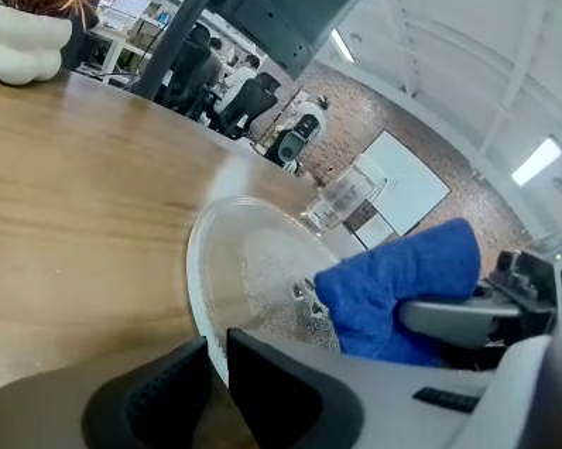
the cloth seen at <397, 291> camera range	157 mm
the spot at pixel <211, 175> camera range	254 mm
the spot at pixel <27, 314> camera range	42 mm
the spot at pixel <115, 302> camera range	78 mm
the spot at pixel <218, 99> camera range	2124 mm
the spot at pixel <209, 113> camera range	2227 mm
